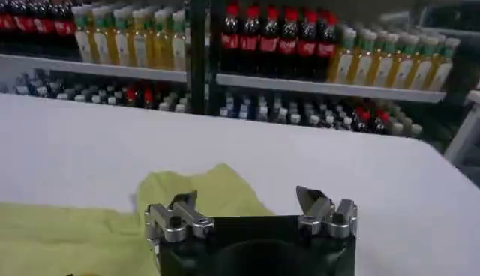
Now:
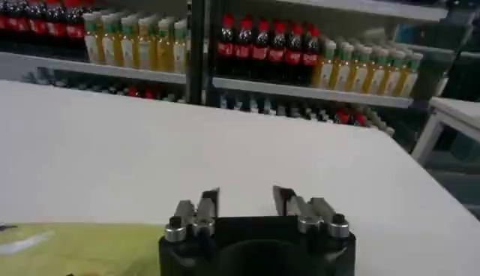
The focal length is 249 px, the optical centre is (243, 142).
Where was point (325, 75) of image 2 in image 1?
[343, 68]
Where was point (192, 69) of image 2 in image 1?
[193, 65]
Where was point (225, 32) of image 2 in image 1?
[229, 22]
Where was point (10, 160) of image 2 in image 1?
out of view
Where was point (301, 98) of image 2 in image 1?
[315, 94]
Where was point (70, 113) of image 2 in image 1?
[35, 131]
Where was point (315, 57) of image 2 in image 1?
[332, 47]
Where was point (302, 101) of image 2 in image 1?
[316, 97]
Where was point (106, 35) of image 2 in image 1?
[98, 30]
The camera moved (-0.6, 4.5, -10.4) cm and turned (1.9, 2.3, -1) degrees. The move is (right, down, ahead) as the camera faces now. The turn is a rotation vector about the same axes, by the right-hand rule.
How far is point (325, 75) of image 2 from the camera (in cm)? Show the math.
Same point in image 1: (343, 68)
Lens distortion: small
Corrected for the turn = (343, 68) rotated by (-1.9, -2.3, 1) degrees = (332, 80)
Parallax in x = 332 - 325 = 7 px, too small to triangulate
Depth by eye ≈ 107.1 cm
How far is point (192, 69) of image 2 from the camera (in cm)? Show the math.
Same point in image 1: (193, 65)
Lens distortion: small
Corrected for the turn = (193, 65) rotated by (-1.9, -2.3, 1) degrees = (184, 72)
Parallax in x = 184 - 192 = -8 px, too small to triangulate
Depth by eye ≈ 96.8 cm
